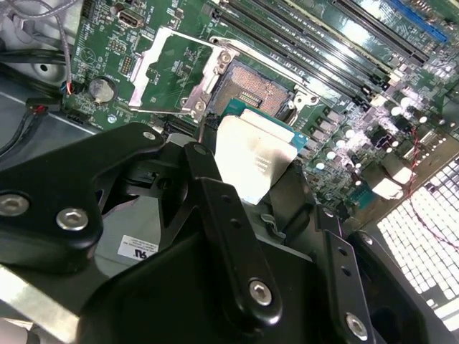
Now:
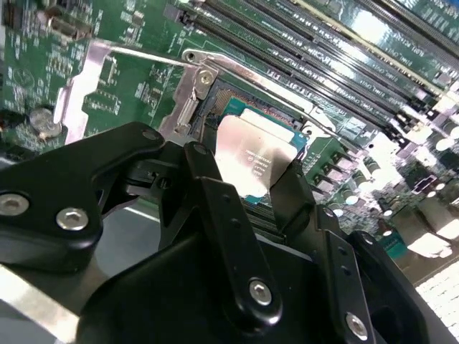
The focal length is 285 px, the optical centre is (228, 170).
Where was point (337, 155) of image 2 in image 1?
[320, 119]
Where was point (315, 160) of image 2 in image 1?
[303, 123]
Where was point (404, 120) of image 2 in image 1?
[368, 92]
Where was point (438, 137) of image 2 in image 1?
[393, 106]
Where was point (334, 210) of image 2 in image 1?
[318, 163]
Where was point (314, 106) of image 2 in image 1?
[303, 80]
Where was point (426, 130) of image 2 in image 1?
[382, 98]
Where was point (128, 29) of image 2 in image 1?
[171, 21]
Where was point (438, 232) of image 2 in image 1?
[394, 178]
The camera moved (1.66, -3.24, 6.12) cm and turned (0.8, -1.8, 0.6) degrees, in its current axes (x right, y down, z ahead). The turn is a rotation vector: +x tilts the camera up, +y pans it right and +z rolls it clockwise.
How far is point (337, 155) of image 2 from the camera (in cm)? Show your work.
Match in image 1: (320, 119)
Lens distortion: small
Without the rotation = (320, 119) rotated by (-0.8, 1.8, -0.6) degrees = (329, 122)
Disparity in y = 122 − 155 = -33 px
Pixels from centre = 122 − 170 = -48 px
Depth = (focal length × move down − pixels from centre × move ahead) / disparity = (285 × (-3.24) − (-48) × 6.12) / (-33) = (-923.4 − (-293.76)) / (-33) = -629.64 / (-33) = 19.1 cm
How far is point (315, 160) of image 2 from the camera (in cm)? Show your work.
Match in image 1: (303, 123)
Lens distortion: small
Without the rotation = (303, 123) rotated by (-0.8, 1.8, -0.6) degrees = (312, 126)
Disparity in y = 126 − 160 = -34 px
Pixels from centre = 126 − 170 = -44 px
Depth = (focal length × move down − pixels from centre × move ahead) / disparity = (285 × (-3.24) − (-44) × 6.12) / (-34) = (-923.4 − (-269.28)) / (-34) = -654.12 / (-34) = 19.2 cm
